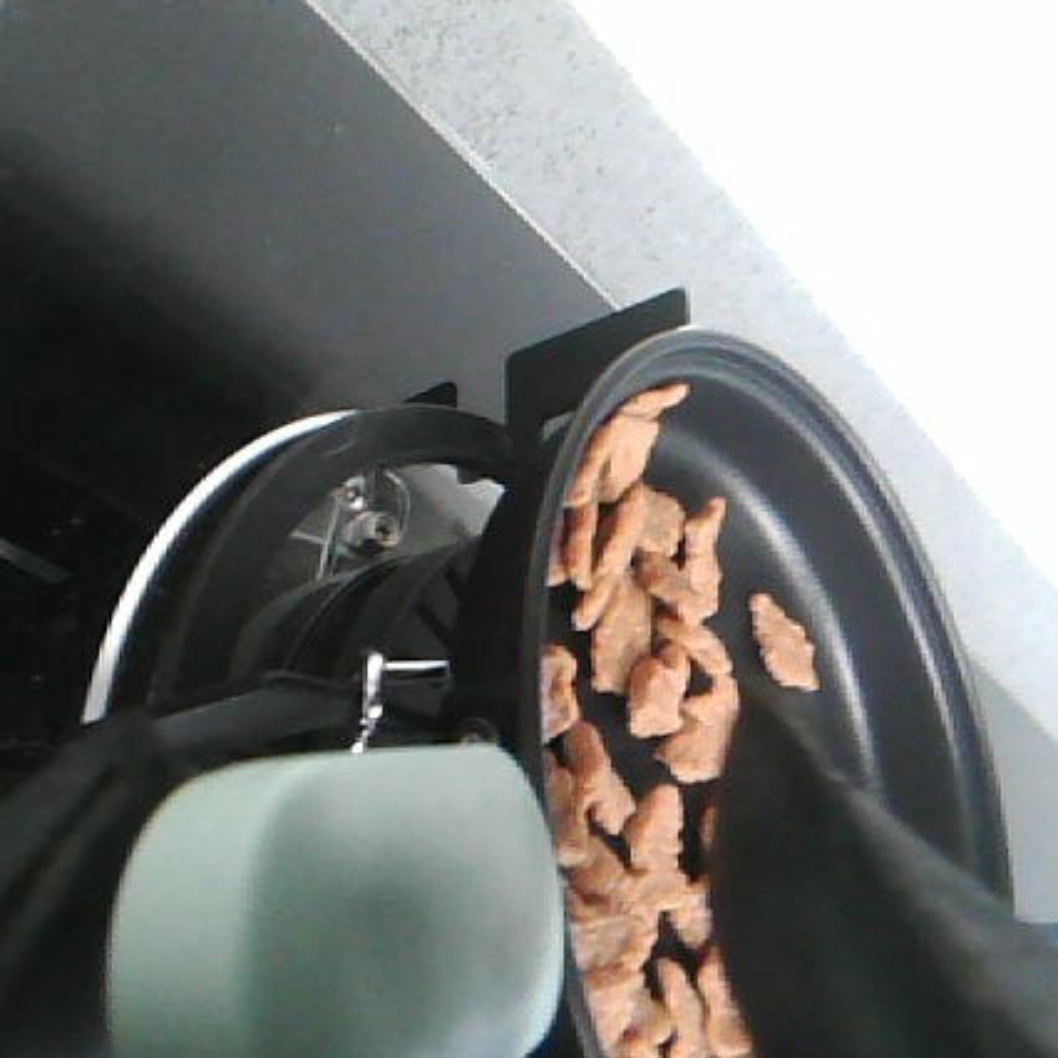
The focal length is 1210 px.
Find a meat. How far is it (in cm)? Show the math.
Position in the image: (783, 639)
Edges: (770, 596), (798, 689)
Apparent span = √((798 - 770)² + (689 - 596)²) = 97 px
Physical span ≈ 2.2 cm
Depth = focal length · physical span / apparent span = 1210 · 2.2 / 97 = 27.4 cm
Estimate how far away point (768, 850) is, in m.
0.101
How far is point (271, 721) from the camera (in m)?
0.162
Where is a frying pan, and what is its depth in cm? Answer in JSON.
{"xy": [815, 535], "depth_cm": 27.3}
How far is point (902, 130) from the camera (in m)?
0.411
